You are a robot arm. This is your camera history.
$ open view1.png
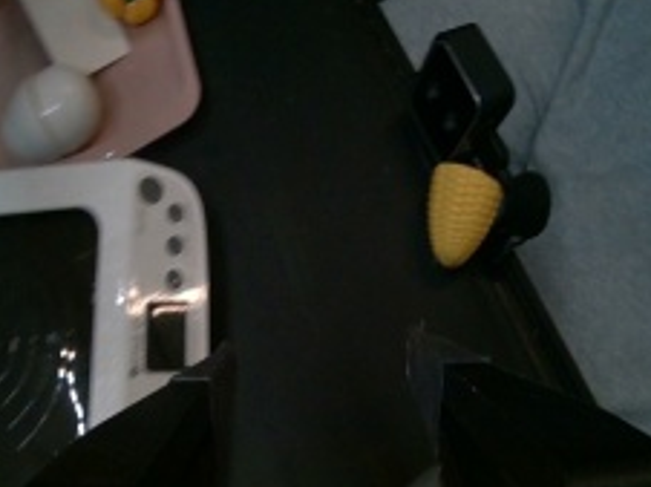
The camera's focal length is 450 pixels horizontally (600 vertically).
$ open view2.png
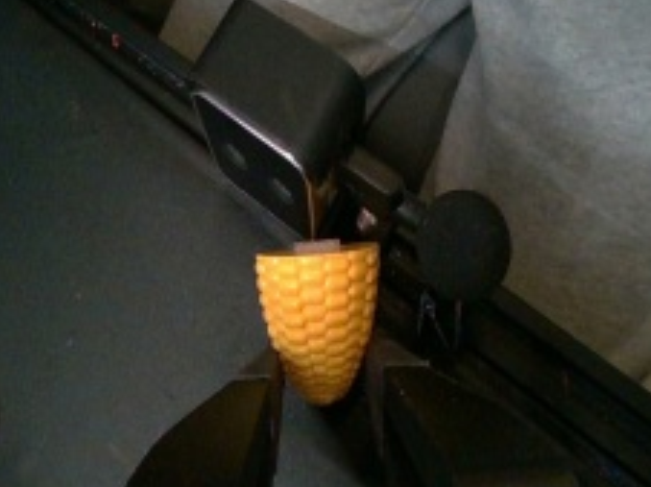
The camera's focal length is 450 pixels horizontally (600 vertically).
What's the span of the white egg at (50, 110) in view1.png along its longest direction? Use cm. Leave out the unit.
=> 6.0
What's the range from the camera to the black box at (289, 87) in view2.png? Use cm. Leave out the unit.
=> 12.1
